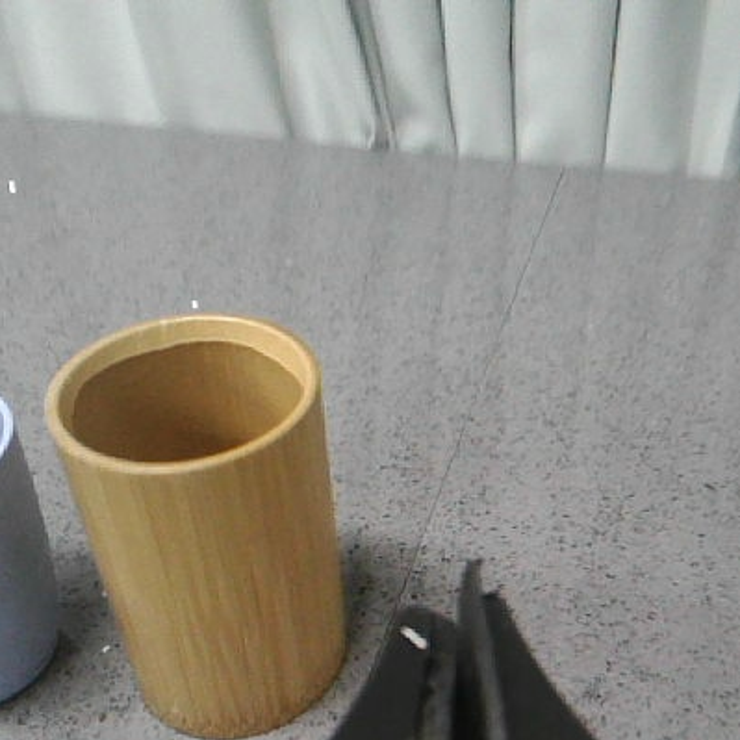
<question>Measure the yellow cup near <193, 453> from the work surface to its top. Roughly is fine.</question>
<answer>13 cm</answer>
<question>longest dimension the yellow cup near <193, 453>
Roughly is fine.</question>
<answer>15 cm</answer>
